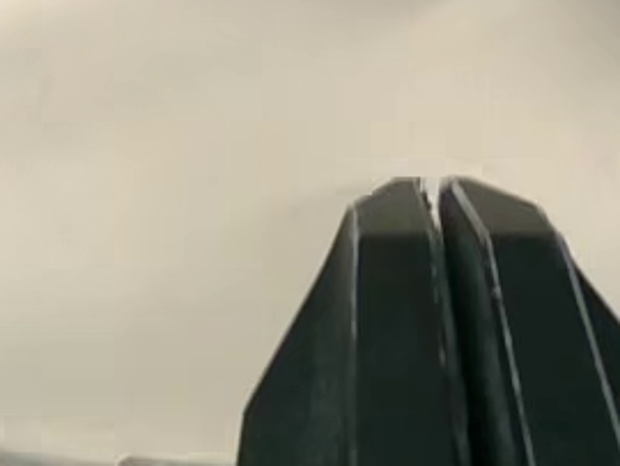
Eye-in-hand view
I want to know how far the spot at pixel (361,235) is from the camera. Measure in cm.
about 7.7 centimetres
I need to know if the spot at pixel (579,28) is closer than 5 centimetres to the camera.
no
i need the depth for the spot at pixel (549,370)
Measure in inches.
about 2.5 inches
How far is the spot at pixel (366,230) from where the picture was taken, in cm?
about 7.7 centimetres
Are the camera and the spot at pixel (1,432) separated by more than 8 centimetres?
yes
